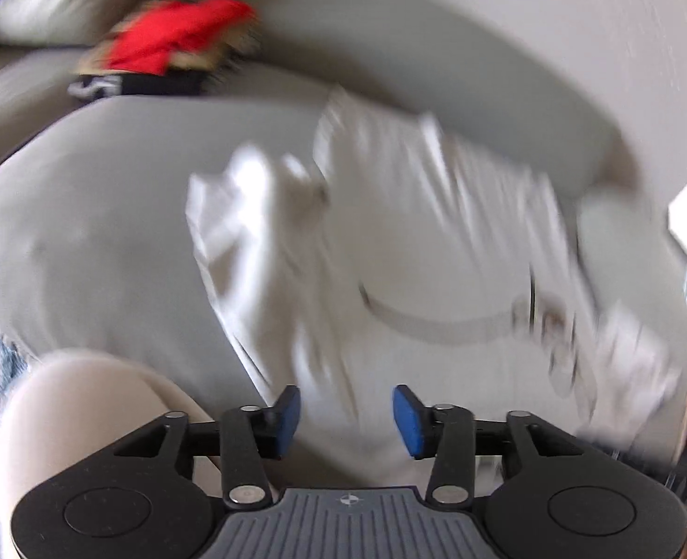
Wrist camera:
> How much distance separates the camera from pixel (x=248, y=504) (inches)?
Estimated at 2.1 inches.
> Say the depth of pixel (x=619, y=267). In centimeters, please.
Close to 45.8 centimeters.
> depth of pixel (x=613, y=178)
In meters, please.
Close to 0.682 meters.
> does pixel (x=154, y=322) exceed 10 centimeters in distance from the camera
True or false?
true
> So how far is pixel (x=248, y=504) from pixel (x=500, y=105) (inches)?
They're about 28.0 inches apart.
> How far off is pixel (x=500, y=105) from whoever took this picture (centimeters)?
56.0 centimeters, roughly.
